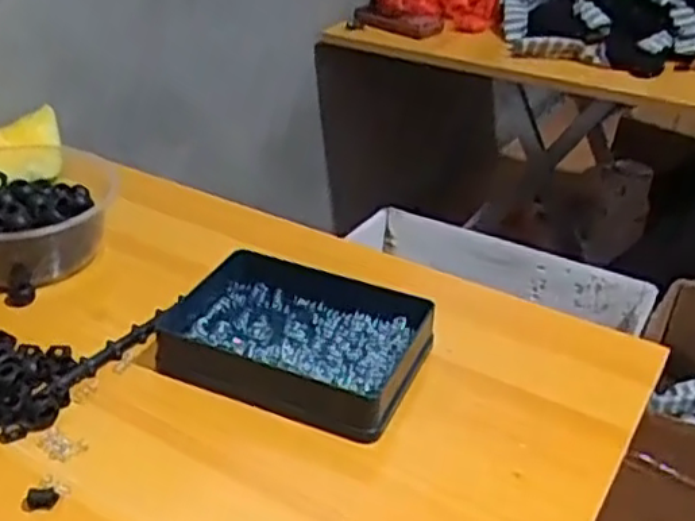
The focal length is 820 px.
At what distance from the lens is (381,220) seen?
3.840 feet

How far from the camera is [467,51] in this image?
109.6 centimetres

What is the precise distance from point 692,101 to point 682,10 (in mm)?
150

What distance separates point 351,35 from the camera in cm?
115.4

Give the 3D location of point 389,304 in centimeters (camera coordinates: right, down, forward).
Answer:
(2.7, 2.8, 53.5)

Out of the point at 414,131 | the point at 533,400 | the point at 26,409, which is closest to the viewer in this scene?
the point at 26,409

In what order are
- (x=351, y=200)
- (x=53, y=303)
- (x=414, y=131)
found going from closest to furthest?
(x=53, y=303) < (x=414, y=131) < (x=351, y=200)

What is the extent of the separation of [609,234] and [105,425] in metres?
1.223

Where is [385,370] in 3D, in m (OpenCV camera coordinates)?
(0.023, 0.066, 0.493)

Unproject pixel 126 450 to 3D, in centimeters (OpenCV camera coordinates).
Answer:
(-12.0, 10.3, 44.1)

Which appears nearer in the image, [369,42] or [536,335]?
[536,335]

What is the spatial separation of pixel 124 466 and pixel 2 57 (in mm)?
508

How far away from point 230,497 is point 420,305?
17.8 cm

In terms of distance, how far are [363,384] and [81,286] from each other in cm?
22.2

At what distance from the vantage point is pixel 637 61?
1.119 m

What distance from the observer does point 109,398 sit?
1.564 feet

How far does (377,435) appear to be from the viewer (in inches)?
18.00

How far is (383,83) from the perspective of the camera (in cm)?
123.9

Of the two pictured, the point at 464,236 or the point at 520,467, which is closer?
the point at 520,467

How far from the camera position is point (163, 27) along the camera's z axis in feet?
3.819

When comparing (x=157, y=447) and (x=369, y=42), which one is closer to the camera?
(x=157, y=447)

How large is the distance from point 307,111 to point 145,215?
65.1 centimetres

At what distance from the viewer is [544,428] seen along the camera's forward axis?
0.478m
